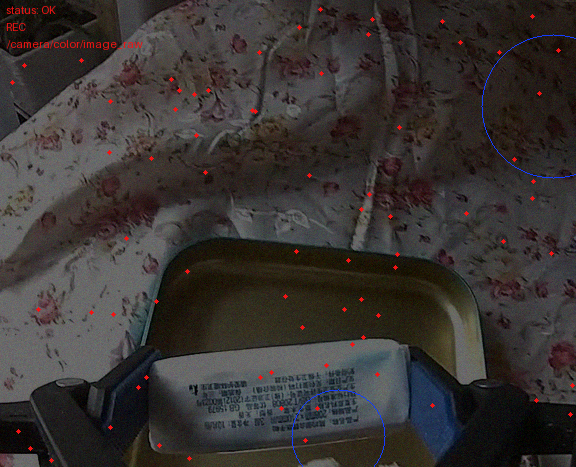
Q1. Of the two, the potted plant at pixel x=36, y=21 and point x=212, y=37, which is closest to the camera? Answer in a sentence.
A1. I'd say point x=212, y=37.

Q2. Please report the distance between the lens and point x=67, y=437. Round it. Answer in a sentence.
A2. It's roughly 8 centimeters from the lens.

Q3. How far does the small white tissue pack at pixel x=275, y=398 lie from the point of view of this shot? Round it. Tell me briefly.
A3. 12 centimeters or so.

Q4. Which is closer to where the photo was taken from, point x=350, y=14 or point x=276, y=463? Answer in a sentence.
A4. Point x=276, y=463 is in front.

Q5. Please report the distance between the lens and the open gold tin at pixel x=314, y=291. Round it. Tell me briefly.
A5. About 34 centimeters.

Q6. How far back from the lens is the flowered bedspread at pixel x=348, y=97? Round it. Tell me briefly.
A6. Looks like 37 centimeters.

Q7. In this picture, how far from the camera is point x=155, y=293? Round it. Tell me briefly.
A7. Approximately 29 centimeters.

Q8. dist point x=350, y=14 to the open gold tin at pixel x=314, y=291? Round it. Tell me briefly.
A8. 21 centimeters

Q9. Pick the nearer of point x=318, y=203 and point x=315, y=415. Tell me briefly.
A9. Point x=315, y=415, it seems.

